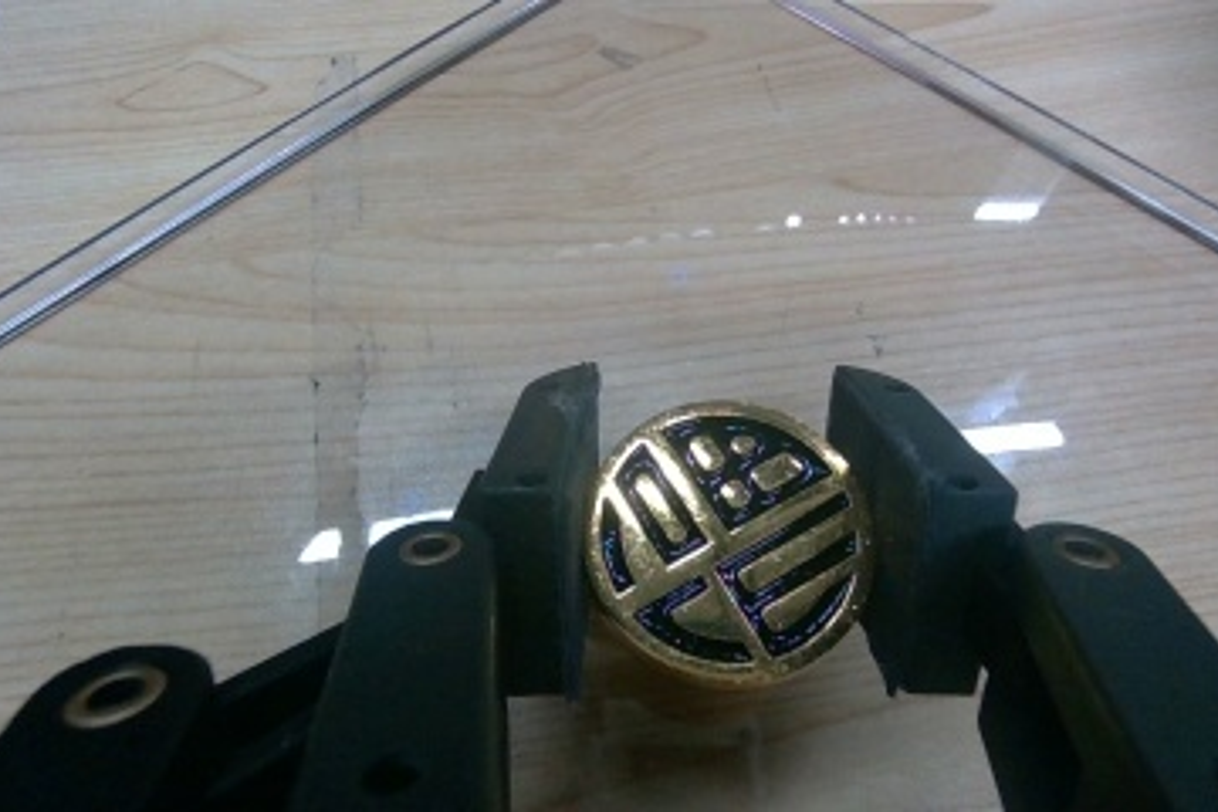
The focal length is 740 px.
The range from the camera to the round black-and-gold disc is 7.9cm.
The round black-and-gold disc is roughly 3.0cm across.
